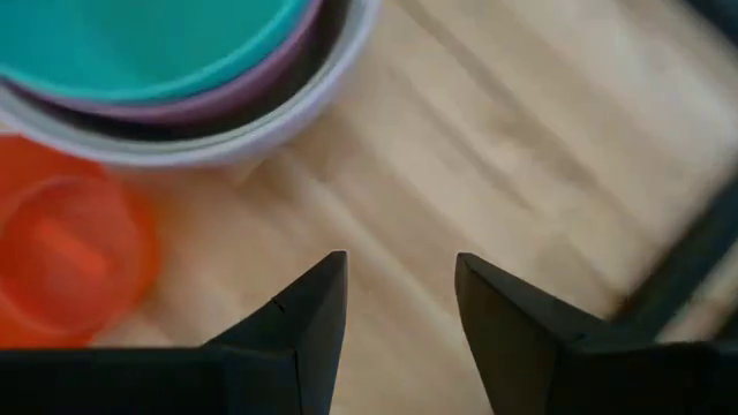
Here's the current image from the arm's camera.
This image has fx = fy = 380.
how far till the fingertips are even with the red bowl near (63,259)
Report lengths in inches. 4.4 in ahead.
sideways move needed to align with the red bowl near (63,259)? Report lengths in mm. 201 mm left, more or less.
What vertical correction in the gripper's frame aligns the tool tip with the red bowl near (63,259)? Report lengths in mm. The gripper should go 59 mm down.
